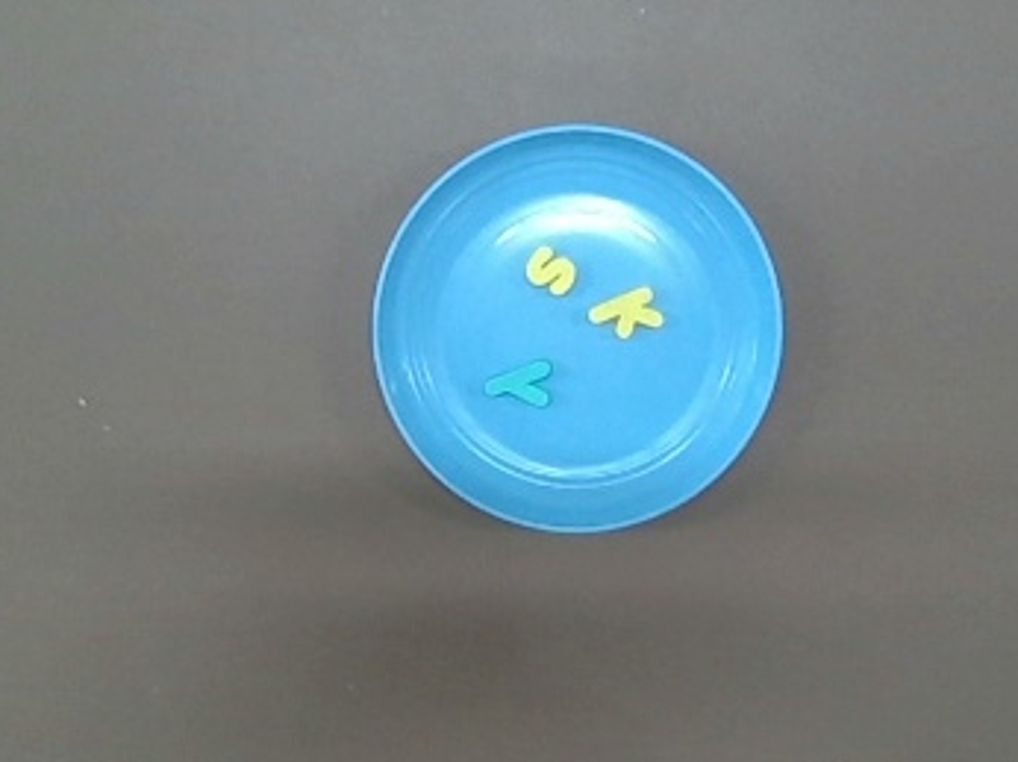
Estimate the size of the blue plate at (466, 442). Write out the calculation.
Real size ≈ 19.9 cm
Opposite edges: (372, 329), (784, 329)
Apparent size = 784 − 372 = 412 px
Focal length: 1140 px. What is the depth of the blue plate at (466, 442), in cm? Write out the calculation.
Distance = focal length × real size ÷ apparent size = 1140 × 19.9 ÷ 412 = 55.1 cm
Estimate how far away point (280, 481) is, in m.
0.587
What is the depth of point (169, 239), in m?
0.571
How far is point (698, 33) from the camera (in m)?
0.559
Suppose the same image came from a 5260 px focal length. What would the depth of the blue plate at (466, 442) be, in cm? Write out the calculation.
Distance = focal length × real size ÷ apparent size = 5260 × 19.9 ÷ 412 = 254.1 cm
